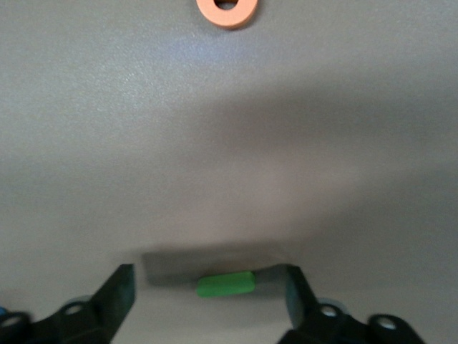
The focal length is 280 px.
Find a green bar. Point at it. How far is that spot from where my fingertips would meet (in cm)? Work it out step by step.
Where the fingertips would meet: at (212, 274), depth ≈ 16.4 cm
Green bar: at (226, 284), depth ≈ 14.6 cm
Forward = object depth − fingertip depth = 14.6 − 16.4 = -1.8 cm
Right of the fingertips ≈ 0.9 cm
Down from the fingertips ≈ -0.1 cm
Distance = √(forward² + right² + down²) = √((-1.8)² + 0.9² + (-0.1)²) = 2.0 cm
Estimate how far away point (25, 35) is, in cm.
12.9
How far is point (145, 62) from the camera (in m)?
0.127
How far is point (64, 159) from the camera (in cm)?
14.4
